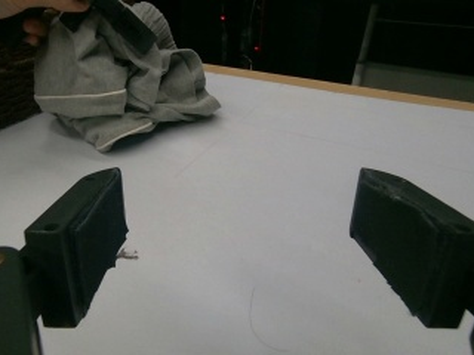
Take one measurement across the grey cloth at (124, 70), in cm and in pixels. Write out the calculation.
True size ≈ 17.1 cm
Edges: (38, 100), (189, 49)
Size in the image = √((189 - 38)² + (100 - 49)²) = 159 px
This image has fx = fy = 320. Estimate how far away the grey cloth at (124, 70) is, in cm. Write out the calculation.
Distance from the camera = focal length × true size / size in the image = 320 × 17.1 / 159 = 34.4 cm
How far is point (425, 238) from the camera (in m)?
0.07
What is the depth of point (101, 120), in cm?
34.0
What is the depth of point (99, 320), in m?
0.18
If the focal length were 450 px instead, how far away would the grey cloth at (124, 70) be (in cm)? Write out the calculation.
Distance from the camera = focal length × true size / size in the image = 450 × 17.1 / 159 = 48.4 cm
